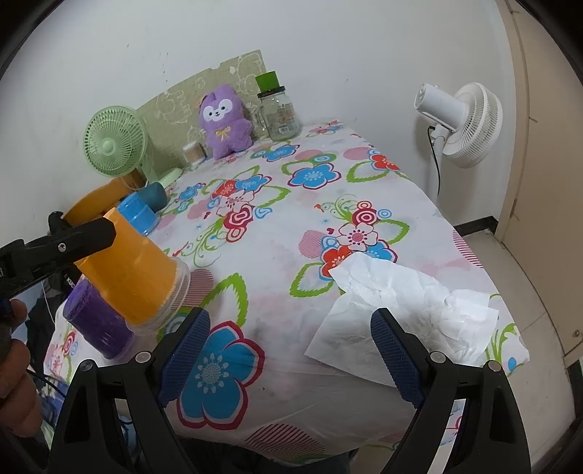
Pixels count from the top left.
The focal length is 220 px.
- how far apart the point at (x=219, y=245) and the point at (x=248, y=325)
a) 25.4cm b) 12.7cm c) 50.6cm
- b
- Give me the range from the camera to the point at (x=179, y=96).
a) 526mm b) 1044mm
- a
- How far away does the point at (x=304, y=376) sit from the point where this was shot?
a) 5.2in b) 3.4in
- a
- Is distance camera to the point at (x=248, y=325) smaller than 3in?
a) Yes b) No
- b
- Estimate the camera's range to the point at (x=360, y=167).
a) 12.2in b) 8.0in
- a
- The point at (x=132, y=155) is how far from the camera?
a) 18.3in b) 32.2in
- a
